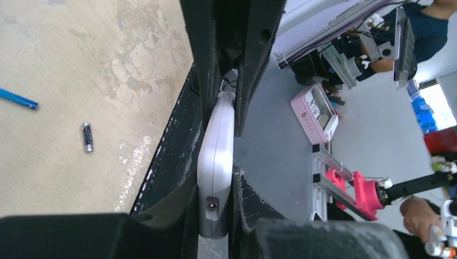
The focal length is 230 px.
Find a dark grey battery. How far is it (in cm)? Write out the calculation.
Location: (86, 126)
Opposite edges: (86, 122), (89, 153)
Size in the image = sqrt((89 - 86)^2 + (153 - 122)^2) = 31 px
Actual size: about 4.5 cm
Depth = focal length * actual size / size in the image = 230 * 4.5 / 31 = 33.4 cm
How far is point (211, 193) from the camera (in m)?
0.11
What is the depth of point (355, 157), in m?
2.57
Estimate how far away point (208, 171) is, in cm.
10.5
